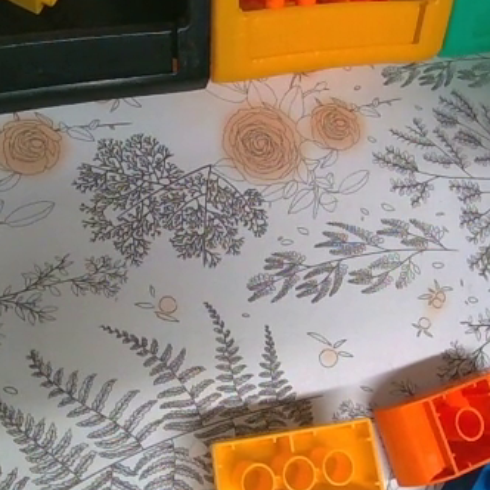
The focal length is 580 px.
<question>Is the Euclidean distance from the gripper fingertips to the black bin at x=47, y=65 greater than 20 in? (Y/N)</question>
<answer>N</answer>
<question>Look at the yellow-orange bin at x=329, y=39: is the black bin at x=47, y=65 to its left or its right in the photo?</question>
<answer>left</answer>
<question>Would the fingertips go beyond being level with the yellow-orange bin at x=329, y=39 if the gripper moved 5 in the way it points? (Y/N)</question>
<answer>N</answer>
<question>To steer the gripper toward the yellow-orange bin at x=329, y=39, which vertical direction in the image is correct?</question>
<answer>up</answer>
